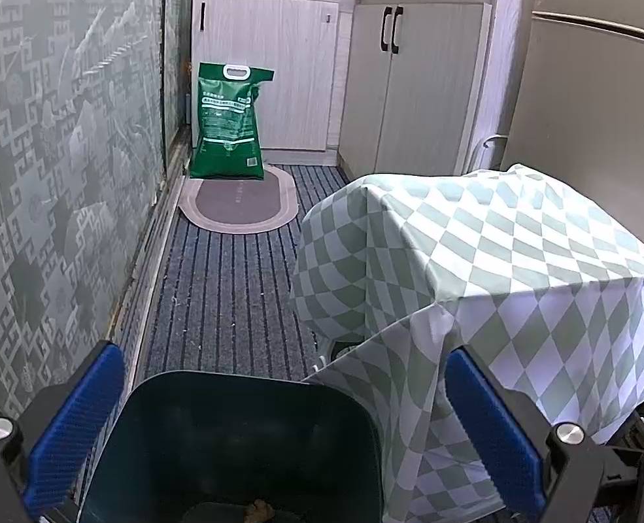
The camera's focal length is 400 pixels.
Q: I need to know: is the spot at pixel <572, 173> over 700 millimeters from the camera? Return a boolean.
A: False
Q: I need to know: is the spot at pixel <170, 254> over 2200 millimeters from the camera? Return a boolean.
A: False
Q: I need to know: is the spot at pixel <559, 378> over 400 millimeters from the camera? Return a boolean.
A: False
